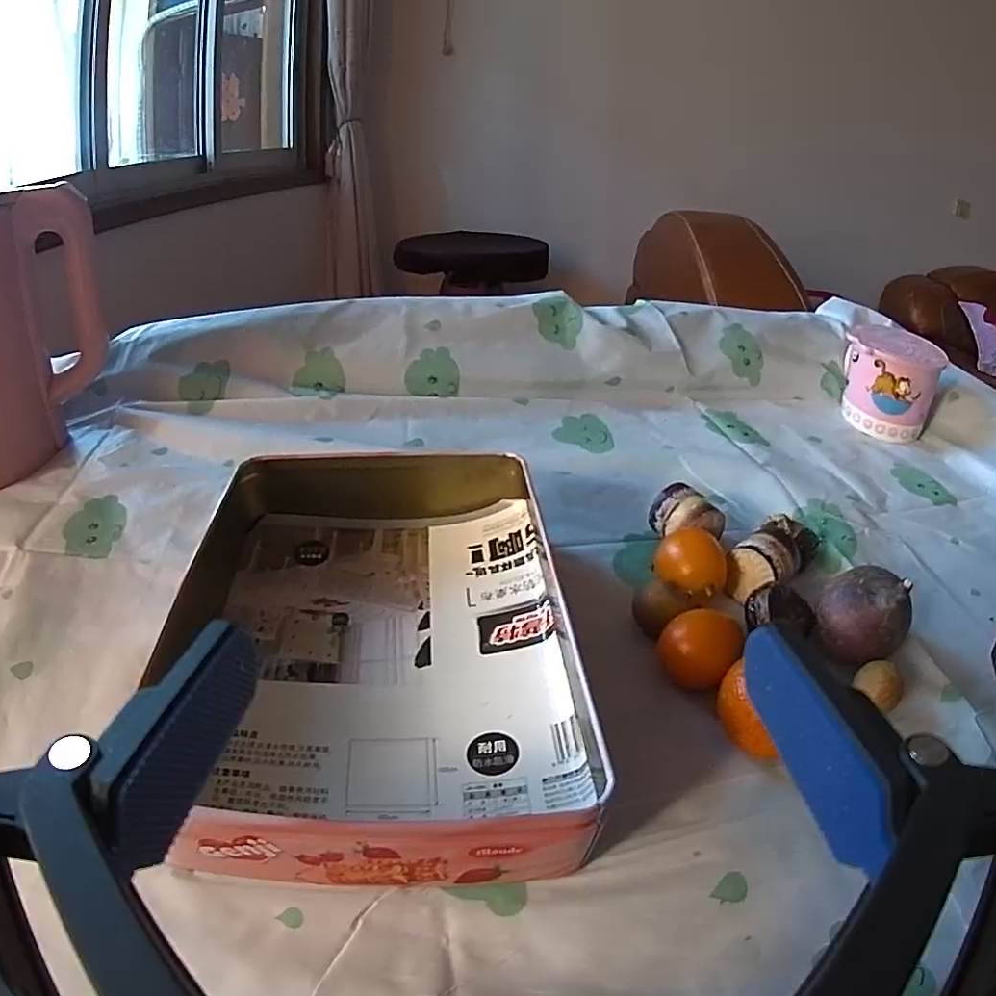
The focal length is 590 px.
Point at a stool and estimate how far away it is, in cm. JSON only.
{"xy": [479, 262], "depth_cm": 202.0}
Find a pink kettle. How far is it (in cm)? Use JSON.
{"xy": [4, 414], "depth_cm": 31.5}
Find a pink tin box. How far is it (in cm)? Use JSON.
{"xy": [416, 735], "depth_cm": 20.0}
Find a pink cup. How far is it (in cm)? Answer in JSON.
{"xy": [891, 367], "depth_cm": 41.4}
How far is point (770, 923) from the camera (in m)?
0.129
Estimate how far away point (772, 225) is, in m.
2.224
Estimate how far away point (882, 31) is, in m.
1.662
